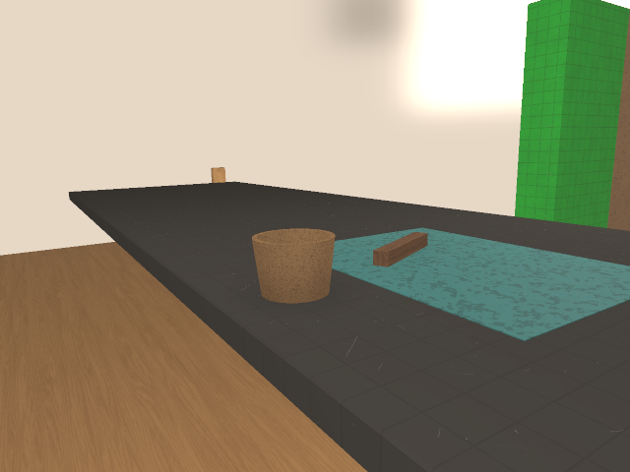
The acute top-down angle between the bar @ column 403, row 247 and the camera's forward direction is 34 degrees.
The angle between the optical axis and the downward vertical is 79 degrees.
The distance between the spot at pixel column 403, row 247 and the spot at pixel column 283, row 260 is 19.3 centimetres.
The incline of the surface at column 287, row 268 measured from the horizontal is 83 degrees.
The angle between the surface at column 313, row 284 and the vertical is 7 degrees.
